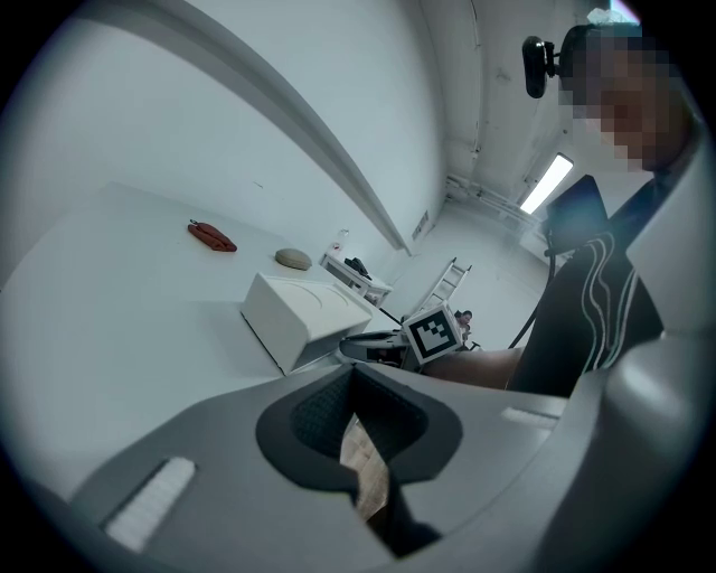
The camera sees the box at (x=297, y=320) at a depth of 187 mm.
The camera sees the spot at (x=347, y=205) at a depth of 1437 mm.
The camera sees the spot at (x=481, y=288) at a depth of 2911 mm.
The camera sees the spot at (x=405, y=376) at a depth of 86 mm.
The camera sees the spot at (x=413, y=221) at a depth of 2470 mm.
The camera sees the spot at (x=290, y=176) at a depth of 910 mm.
